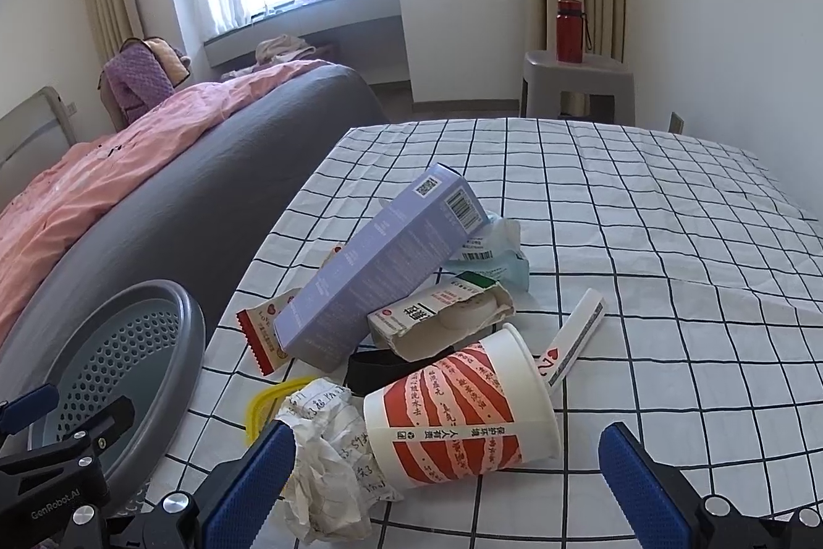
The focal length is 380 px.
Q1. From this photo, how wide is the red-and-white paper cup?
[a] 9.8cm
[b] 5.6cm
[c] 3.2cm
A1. [b]

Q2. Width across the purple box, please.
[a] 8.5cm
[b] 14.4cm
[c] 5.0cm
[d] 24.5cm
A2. [c]

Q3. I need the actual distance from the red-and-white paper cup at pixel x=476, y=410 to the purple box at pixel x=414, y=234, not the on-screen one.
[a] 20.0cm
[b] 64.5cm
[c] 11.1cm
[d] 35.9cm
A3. [c]

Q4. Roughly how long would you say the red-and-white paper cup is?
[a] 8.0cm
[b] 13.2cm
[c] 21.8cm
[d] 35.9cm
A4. [a]

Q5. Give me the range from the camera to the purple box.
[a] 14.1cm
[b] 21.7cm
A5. [b]

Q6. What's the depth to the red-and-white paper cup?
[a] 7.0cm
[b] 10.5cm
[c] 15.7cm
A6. [c]

